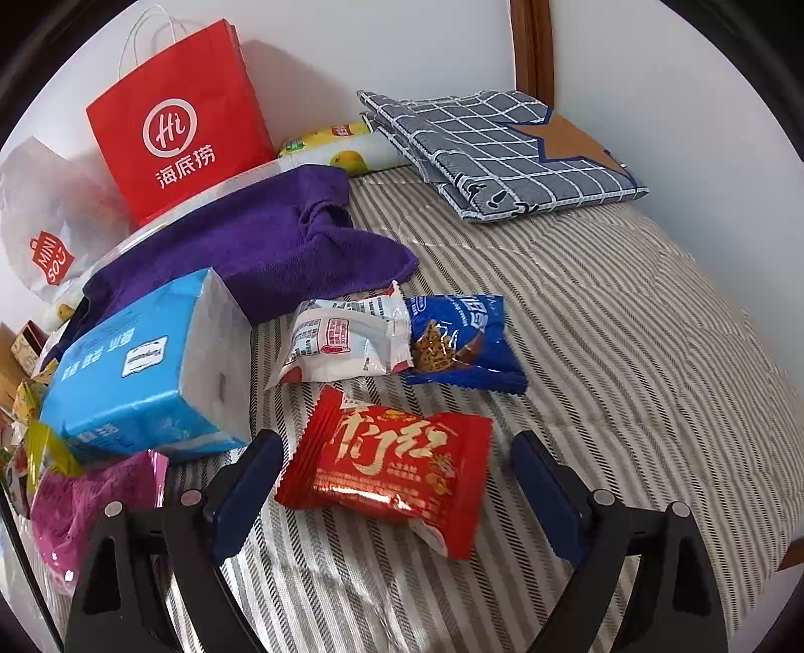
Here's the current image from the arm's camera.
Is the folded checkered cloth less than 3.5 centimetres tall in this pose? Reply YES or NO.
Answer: NO
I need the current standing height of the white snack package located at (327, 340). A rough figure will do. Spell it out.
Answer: two centimetres
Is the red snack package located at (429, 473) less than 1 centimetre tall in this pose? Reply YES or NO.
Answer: NO
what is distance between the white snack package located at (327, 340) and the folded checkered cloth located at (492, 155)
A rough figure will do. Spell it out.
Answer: twenty-five centimetres
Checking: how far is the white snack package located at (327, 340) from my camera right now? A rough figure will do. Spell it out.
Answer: fourteen centimetres
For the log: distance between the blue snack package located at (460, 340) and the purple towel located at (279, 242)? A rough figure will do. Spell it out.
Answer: eighteen centimetres
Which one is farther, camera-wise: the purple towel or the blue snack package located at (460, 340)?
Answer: the purple towel
